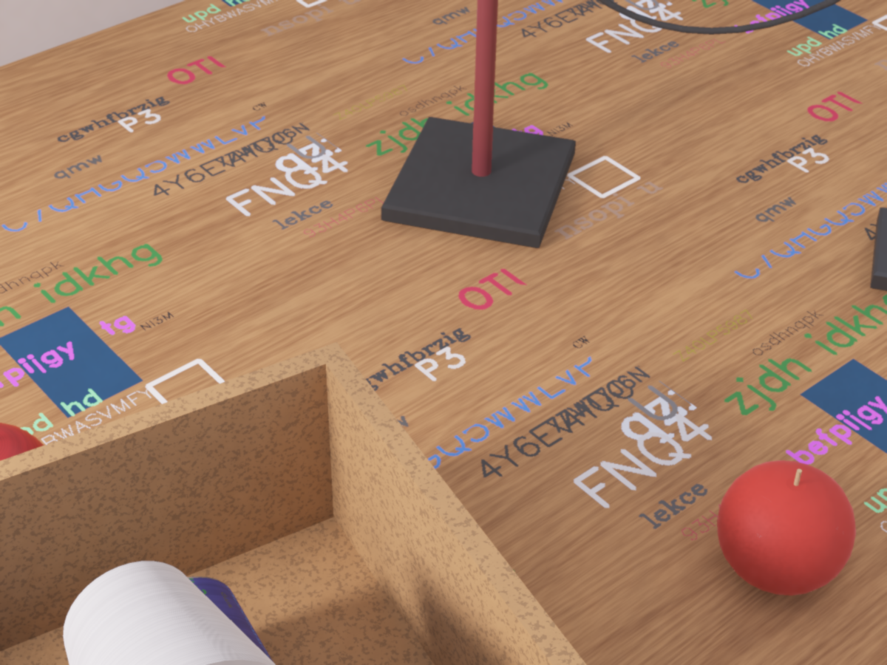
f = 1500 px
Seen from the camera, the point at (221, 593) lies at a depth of 0.734 m.
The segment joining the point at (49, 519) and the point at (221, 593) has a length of 0.092 m.
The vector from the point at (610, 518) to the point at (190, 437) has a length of 0.251 m.
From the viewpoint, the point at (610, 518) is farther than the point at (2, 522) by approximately 0.132 m.
